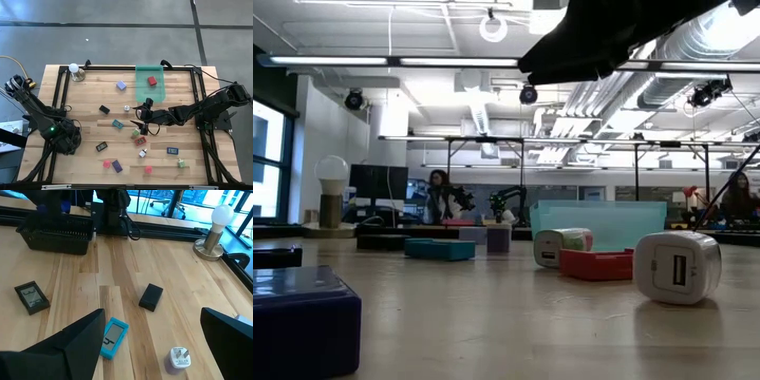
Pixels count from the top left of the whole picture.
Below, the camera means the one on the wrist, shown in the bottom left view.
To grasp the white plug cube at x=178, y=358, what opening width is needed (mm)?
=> 32 mm.
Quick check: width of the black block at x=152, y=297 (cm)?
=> 3.5 cm.
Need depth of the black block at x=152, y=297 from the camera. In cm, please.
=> 35.9 cm.
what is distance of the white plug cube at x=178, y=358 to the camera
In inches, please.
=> 10.1 in.
